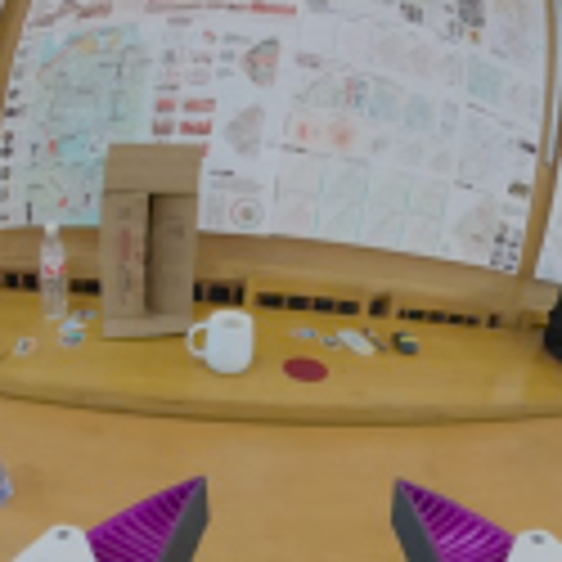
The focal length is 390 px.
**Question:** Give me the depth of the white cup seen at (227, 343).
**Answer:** It's 69.5 cm away.

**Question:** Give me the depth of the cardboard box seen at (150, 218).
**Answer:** It's 86.5 cm away.

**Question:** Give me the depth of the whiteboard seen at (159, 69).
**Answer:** It's 89.8 cm away.

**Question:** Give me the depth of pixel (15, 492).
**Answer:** It's 40.3 cm away.

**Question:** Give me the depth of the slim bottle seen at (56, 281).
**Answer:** It's 80.9 cm away.

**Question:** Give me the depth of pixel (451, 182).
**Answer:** It's 105.1 cm away.

